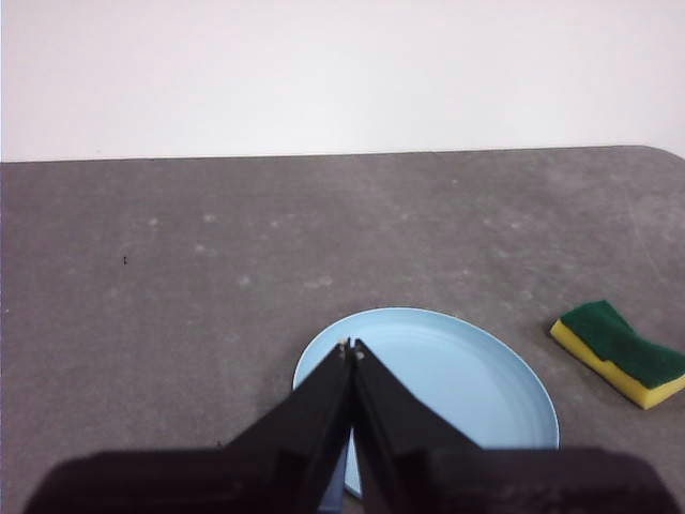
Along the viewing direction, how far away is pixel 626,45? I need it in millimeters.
It's about 873 mm away.

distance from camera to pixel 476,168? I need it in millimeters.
The depth is 830 mm.

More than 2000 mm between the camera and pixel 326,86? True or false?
false

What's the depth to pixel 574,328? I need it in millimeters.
452 mm, roughly.

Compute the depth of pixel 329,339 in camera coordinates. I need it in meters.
About 0.413 m.

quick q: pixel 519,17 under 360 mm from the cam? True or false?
false

